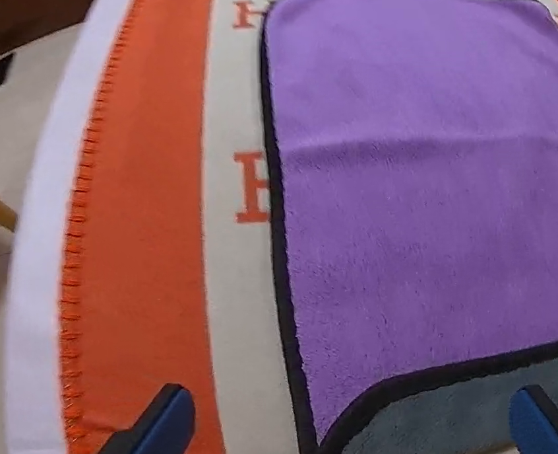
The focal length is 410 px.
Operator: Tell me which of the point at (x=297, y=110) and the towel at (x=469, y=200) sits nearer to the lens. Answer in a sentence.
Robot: Of the point at (x=297, y=110) and the towel at (x=469, y=200), the camera is closer to the towel at (x=469, y=200).
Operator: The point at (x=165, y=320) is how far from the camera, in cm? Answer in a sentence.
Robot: Relative to the camera, the point at (x=165, y=320) sits at a depth of 18.2 cm.
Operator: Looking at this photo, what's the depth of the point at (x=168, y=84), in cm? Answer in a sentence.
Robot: From where the picture was taken, the point at (x=168, y=84) is about 26.0 cm away.
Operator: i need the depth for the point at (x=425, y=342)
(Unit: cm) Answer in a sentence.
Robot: The camera is separated from the point at (x=425, y=342) by 16.7 cm.
